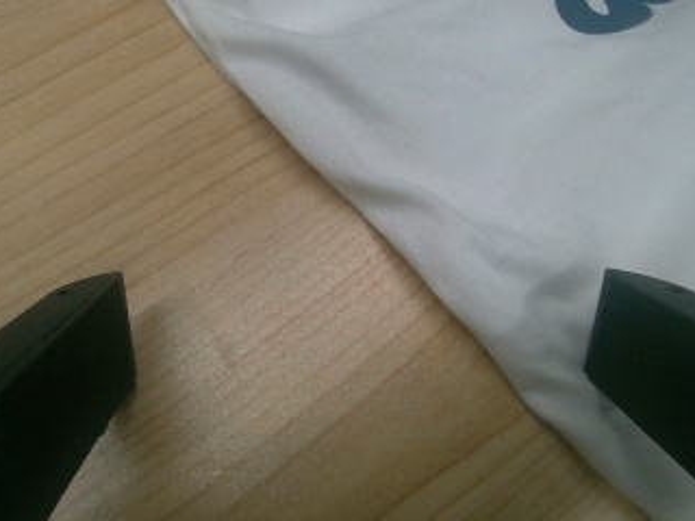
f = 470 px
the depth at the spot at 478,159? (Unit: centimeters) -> 11.7 cm
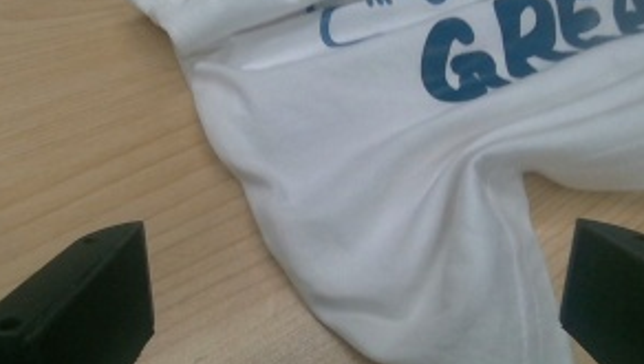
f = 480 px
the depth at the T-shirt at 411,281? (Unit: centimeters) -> 14.8 cm
